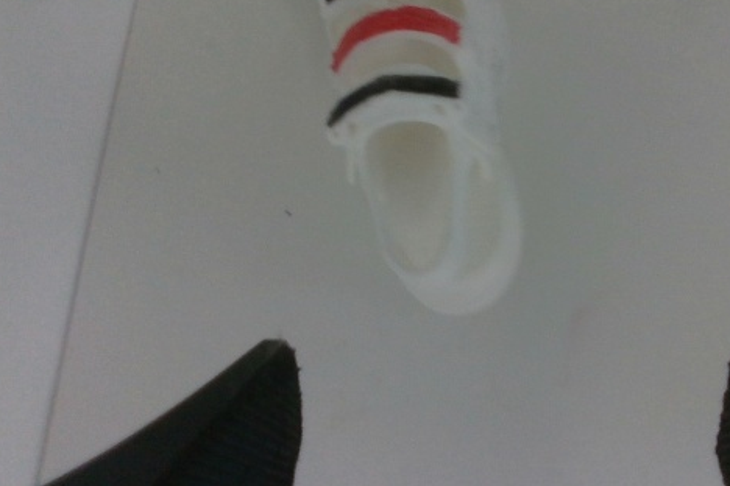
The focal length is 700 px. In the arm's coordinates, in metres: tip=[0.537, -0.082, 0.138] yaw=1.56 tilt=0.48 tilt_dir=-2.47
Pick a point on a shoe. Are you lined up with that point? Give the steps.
Shoe: at (420, 112)
Spot straight below the gripper: (607, 303)
Gap right in the picture ≈ -0.045 m
Gap up in the picture ≈ 0.059 m
Picture right, in the arm's axes = (cos(yaw), sin(yaw)) = (cos(1.56), sin(1.56)) = (0.011, 1.000)
Picture up, in the arm's axes = (-sin(yaw), cos(yaw)) = (-1.000, 0.011)
Move = gap right · picture right + gap up · picture up = -0.045 · (0.011, 1.000) + 0.059 · (-1.000, 0.011) = (-0.059, -0.044) m
Goal = tip + move = (0.537, -0.082) + (-0.059, -0.044) = (0.478, -0.126) m
Length of the move = √((-0.059)² + (-0.044)²) = 0.074 m
Lined up (within 0.02 m)? 0.074 ≥ 0.02, so no
